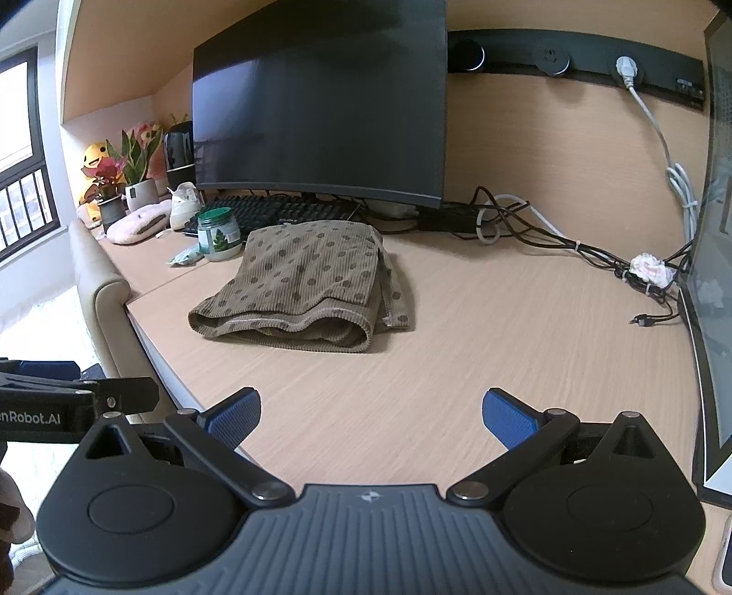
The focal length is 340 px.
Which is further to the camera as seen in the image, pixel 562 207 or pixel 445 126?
pixel 562 207

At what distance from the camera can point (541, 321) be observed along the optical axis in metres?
0.360

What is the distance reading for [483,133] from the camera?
0.524 meters

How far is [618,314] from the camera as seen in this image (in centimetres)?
35.7

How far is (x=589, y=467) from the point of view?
5.6 cm

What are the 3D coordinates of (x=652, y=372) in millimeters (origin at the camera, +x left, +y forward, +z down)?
(-299, 268, 65)

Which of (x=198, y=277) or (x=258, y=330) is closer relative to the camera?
(x=258, y=330)

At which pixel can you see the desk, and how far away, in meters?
(481, 348), 0.329 meters

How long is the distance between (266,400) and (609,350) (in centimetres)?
35.9

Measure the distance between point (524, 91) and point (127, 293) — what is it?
74.8 centimetres

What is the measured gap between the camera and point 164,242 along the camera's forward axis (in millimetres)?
688

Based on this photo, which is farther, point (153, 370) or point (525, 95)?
point (153, 370)

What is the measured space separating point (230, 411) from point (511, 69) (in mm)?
618

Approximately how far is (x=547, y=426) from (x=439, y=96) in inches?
16.46

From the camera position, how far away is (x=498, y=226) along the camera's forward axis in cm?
55.6

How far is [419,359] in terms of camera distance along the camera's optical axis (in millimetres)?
325

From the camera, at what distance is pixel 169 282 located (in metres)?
0.512

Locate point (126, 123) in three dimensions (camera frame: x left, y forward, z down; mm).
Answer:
(1328, 1236, -1012)

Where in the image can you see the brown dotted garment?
(305,285)
